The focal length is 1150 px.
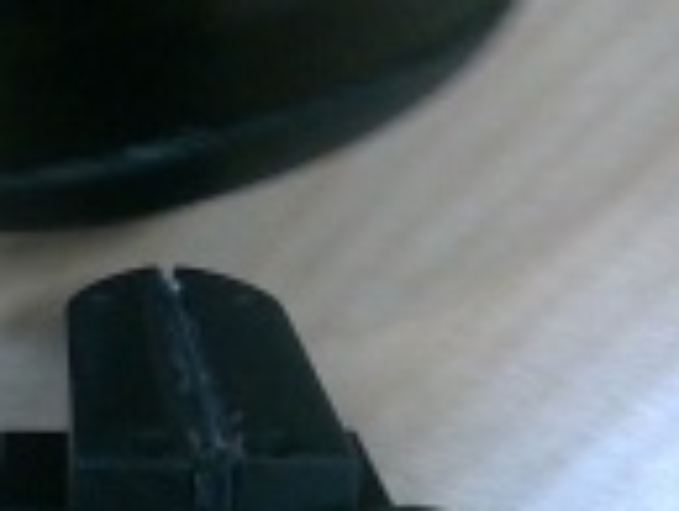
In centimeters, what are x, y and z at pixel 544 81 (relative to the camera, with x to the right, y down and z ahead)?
(2.1, -1.8, 13.1)

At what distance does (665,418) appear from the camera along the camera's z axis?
12.4 cm

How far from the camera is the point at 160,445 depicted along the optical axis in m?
0.078

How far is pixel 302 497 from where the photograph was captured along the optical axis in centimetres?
7.9

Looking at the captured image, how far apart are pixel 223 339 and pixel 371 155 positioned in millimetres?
41

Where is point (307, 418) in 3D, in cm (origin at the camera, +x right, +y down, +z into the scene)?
(-0.2, 1.2, 8.2)

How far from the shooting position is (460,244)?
4.95 inches

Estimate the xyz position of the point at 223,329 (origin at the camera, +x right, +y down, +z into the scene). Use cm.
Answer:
(-0.9, 0.6, 9.2)

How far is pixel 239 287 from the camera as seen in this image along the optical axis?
0.117 m

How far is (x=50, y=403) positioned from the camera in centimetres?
11.5

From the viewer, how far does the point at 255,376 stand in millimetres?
87

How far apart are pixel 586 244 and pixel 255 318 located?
46 mm

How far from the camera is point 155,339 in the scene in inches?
3.55

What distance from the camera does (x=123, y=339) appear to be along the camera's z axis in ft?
0.294
